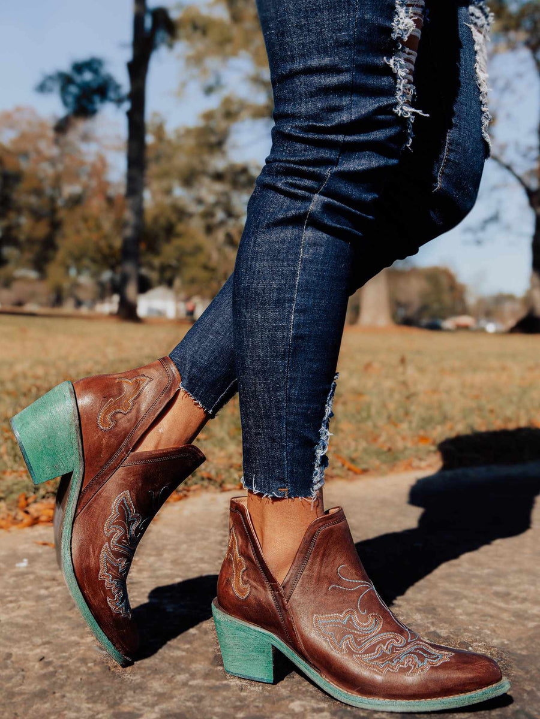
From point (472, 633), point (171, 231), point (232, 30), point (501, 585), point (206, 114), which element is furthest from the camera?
point (171, 231)

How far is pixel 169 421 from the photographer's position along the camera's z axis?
52.5 inches

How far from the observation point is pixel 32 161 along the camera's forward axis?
119ft

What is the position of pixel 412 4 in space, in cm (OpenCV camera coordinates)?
(24, -59, 116)

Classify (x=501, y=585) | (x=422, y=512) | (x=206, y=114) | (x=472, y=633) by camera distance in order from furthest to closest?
(x=206, y=114) > (x=422, y=512) > (x=501, y=585) > (x=472, y=633)

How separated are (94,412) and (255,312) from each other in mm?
365

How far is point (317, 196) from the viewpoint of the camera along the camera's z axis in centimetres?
116

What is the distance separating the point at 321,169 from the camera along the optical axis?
116 centimetres

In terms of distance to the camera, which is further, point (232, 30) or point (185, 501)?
point (232, 30)

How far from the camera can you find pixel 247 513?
3.93ft

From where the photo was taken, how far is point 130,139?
16.3 m

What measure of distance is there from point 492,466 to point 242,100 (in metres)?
21.6

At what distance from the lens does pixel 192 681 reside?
1156mm

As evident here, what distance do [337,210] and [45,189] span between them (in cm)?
3880

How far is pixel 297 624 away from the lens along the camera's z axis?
45.0 inches

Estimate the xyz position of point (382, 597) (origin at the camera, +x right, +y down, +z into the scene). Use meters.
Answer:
(0.25, 0.52, 1.53)

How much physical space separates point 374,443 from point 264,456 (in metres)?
2.14

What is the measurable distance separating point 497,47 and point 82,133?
1875 centimetres

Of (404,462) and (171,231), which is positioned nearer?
(404,462)

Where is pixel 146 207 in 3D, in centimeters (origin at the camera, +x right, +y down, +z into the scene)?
(-627, -774, 3538)

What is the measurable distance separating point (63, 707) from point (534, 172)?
22443 millimetres

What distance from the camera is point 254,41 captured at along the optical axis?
19812mm

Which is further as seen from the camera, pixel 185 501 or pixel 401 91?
pixel 185 501
